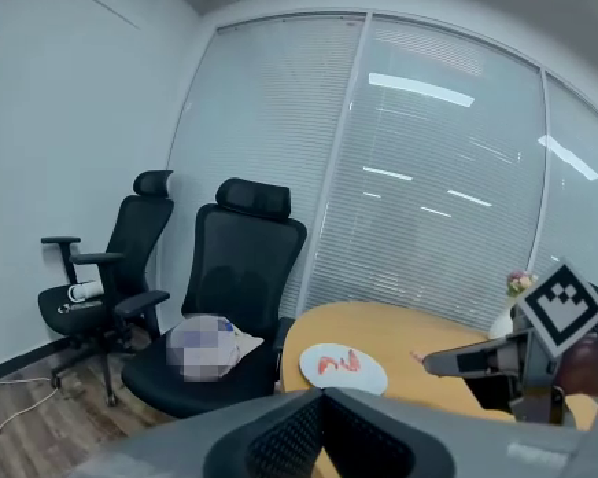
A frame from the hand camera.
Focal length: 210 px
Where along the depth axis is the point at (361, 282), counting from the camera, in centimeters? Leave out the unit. 91.8
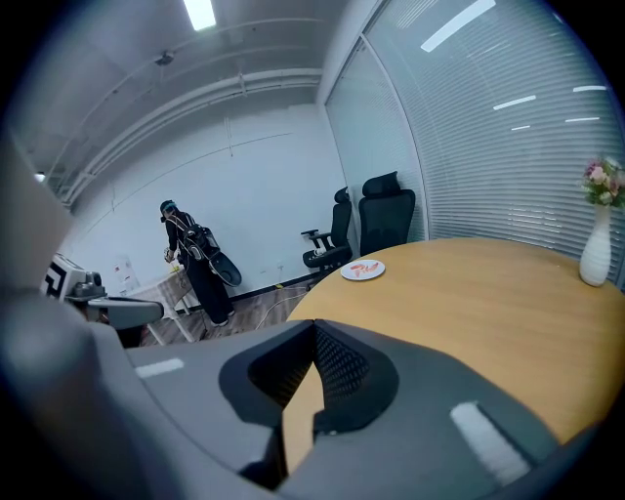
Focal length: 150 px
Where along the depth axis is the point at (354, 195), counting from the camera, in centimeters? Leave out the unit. 161.8
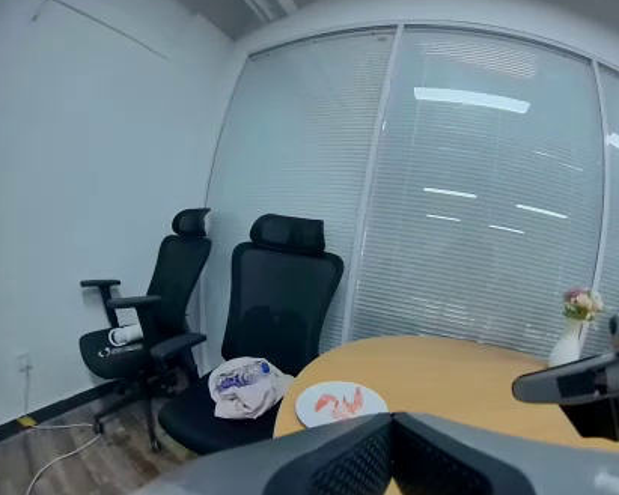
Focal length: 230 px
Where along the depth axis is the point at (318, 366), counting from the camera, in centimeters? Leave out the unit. 47.2
